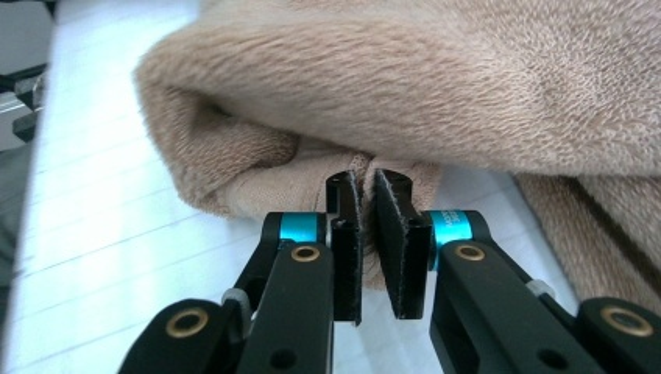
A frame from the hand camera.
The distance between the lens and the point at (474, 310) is 5.6 centimeters.
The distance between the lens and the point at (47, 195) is 17.3 centimeters.
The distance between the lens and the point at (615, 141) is 11.4 centimeters.
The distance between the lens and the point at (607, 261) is 10.0 centimeters.
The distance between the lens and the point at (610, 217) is 10.8 centimeters.
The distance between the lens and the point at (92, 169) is 17.7 centimeters.
